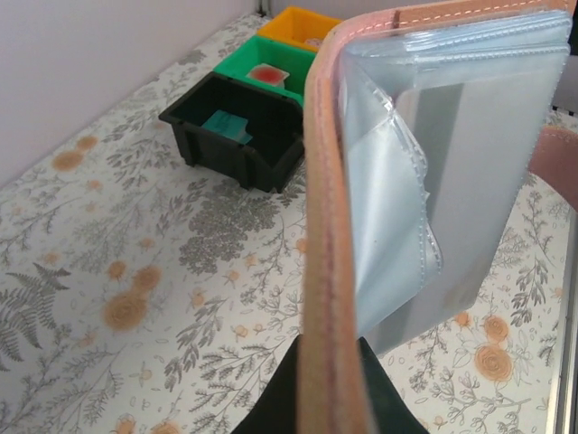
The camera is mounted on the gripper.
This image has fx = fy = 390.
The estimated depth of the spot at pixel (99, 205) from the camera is 0.531 meters.
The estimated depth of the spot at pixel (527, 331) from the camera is 0.417 meters.
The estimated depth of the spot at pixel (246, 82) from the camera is 0.562 meters.
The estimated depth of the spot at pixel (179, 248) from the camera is 0.490 meters.
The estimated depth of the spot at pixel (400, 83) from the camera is 0.075 meters.
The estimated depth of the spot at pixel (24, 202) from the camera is 0.535 meters.
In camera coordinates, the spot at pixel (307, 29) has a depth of 0.710 meters.
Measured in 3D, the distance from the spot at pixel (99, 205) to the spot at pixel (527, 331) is 0.547 meters.
